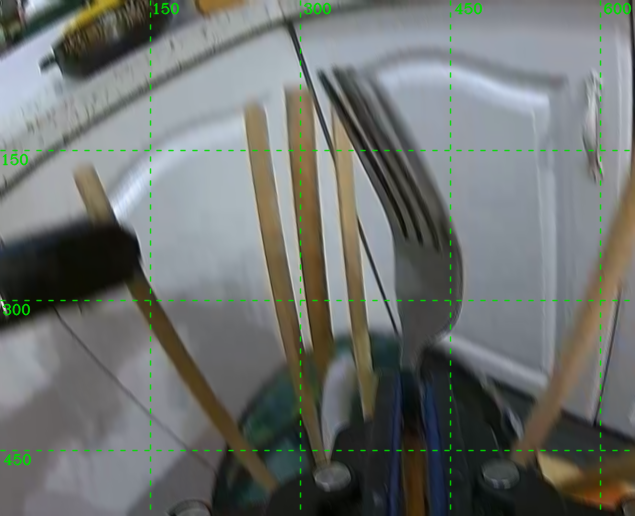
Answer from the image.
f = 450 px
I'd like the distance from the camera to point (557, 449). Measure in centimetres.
64.7 centimeters
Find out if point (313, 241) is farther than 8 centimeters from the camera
yes
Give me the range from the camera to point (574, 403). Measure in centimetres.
63.6 centimeters
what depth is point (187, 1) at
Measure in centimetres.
82.0 centimeters
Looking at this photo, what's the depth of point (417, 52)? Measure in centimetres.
45.7 centimeters
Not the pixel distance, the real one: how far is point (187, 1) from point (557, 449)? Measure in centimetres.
113.6 centimeters
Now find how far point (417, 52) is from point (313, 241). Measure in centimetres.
39.8 centimeters
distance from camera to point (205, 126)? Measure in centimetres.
55.8 centimeters
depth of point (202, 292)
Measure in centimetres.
62.5 centimeters
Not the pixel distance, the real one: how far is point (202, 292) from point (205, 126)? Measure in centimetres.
22.7 centimeters
